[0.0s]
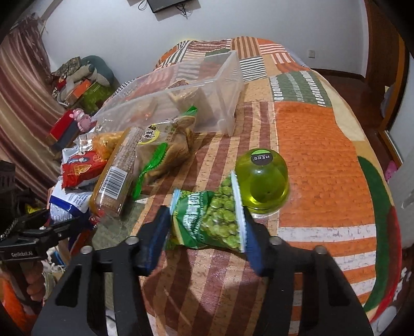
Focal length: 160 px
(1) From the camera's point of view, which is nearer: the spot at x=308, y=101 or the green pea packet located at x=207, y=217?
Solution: The green pea packet located at x=207, y=217.
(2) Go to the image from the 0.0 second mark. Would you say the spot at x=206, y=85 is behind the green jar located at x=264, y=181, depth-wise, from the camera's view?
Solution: Yes.
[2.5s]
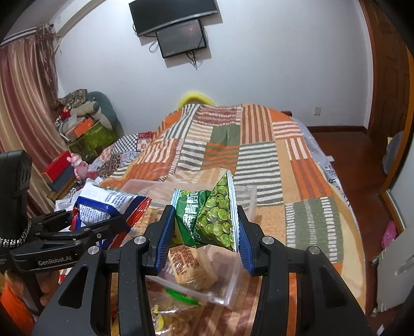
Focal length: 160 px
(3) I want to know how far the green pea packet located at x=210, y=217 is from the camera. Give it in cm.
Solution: 10.0 cm.
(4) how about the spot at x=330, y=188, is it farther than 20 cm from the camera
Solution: Yes.
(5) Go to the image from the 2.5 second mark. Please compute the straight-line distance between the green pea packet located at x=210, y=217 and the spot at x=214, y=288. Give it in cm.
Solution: 15.0 cm.
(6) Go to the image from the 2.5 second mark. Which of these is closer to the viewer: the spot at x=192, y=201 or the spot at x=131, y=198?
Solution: The spot at x=192, y=201.
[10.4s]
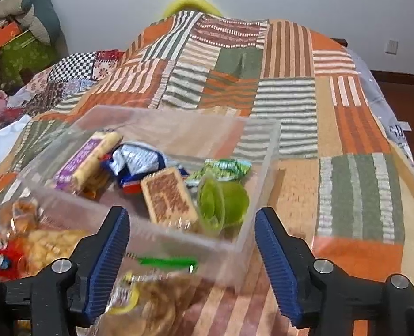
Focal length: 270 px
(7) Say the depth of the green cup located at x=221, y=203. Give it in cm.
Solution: 23.5 cm.
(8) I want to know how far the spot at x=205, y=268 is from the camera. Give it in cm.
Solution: 21.0 cm.
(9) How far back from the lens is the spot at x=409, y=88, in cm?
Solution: 141.6 cm.
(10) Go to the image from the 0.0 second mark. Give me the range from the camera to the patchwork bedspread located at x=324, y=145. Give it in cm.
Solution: 13.9 cm.
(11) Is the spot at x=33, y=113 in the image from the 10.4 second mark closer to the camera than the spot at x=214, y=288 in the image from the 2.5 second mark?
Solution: No.
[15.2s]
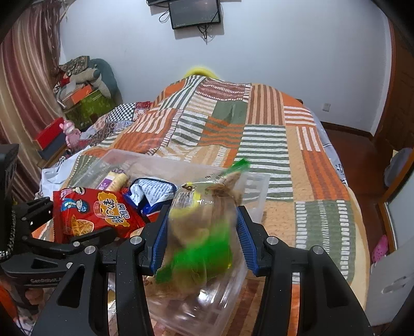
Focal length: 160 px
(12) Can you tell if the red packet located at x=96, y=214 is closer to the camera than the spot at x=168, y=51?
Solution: Yes.
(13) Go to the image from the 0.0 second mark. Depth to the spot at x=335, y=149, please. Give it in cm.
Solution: 13.0 cm.
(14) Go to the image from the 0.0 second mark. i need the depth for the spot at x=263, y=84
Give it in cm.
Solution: 23.6 cm.
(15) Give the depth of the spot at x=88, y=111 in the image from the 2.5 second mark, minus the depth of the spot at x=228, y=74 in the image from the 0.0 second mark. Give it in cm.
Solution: 111.0 cm.
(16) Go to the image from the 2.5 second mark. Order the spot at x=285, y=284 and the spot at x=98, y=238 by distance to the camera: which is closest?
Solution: The spot at x=285, y=284.
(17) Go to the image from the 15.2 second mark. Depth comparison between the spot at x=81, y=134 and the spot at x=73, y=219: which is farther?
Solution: The spot at x=81, y=134.
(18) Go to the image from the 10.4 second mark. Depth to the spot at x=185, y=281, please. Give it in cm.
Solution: 19.2 cm.
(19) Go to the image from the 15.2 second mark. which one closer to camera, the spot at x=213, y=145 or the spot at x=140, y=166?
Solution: The spot at x=140, y=166.
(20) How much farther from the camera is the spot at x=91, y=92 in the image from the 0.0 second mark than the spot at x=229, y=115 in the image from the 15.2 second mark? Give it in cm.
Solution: 71.6 cm.
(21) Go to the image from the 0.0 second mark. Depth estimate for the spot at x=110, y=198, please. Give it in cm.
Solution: 13.5 cm.
